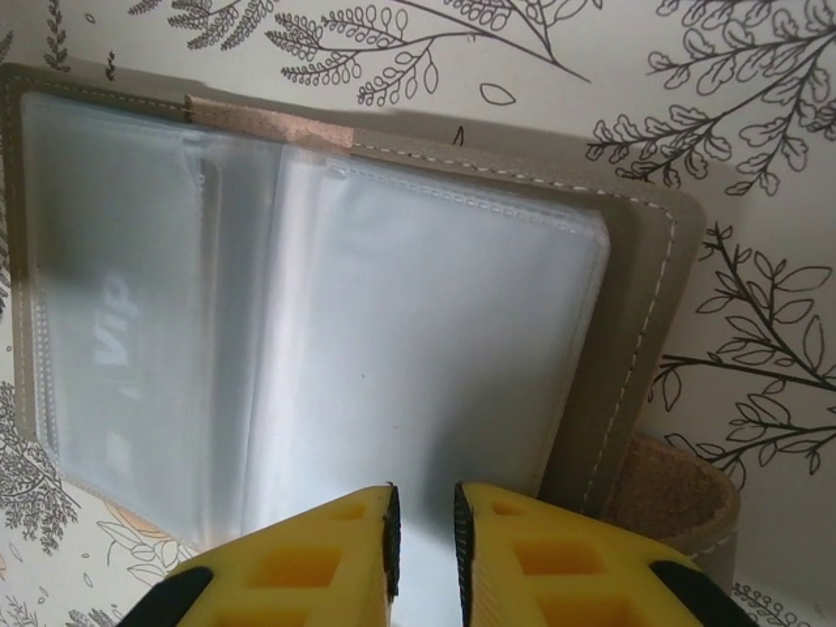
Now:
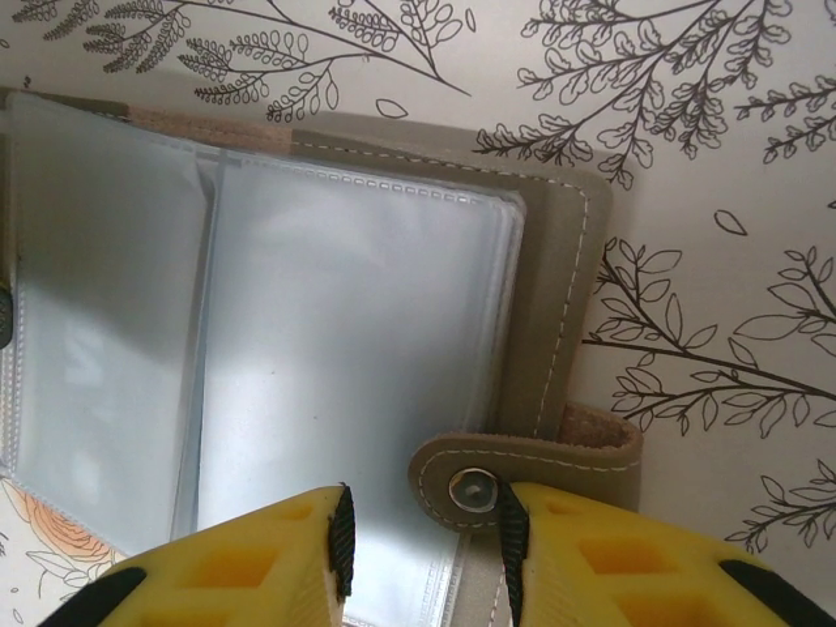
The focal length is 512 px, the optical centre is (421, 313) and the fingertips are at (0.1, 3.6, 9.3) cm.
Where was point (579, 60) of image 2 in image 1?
[725, 43]
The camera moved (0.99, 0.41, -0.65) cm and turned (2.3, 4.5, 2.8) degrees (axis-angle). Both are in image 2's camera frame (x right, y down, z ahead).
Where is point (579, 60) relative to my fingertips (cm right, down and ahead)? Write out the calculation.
Match in image 1: (725, 43)
Lens distortion: small
Without the rotation = (725, 43) rotated by (-2.3, -4.5, -2.8) degrees = (656, 66)
Shift in x = 656 - 579 = 77 px
Pixels from centre = 656 - 421 = 235 px
Depth = (focal length * move right - pixels from centre * move ahead) / shift = (512 * 0.99 - 235 * (-0.65)) / 77 = (506.88 - (-152.75)) / 77 = 659.63 / 77 = 8.6 cm
Right of the camera = (x - centre x) * depth / focal length = (579 - 421) * 8.6 / 512 = 2.7 cm
Down from the camera = (y - centre y) * depth / focal length = (60 - 313) * 8.6 / 512 = -4.2 cm
Offset = (right, down, depth) - fingertips = (2.7, -4.2, 8.6) - (0.1, 3.6, 9.3) = (2.6, -7.8, -0.7) cm
Between the fingers? no
